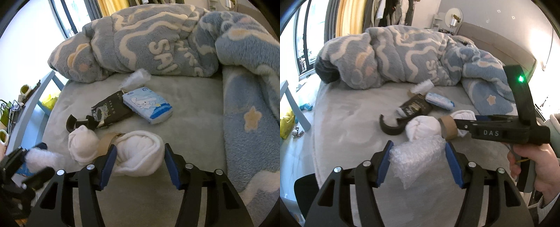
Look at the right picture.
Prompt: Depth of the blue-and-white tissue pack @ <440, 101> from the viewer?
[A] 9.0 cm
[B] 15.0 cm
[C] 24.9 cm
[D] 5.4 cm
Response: C

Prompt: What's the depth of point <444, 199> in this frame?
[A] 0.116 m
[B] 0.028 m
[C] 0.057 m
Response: A

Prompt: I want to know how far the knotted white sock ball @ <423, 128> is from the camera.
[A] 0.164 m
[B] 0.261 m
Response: A

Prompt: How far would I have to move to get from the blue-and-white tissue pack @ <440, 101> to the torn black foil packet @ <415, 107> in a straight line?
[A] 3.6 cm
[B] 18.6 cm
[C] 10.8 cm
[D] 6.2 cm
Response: D

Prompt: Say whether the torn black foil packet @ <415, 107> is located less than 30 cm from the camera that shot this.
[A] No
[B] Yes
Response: B

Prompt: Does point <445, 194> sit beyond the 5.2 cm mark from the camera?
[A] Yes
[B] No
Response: A

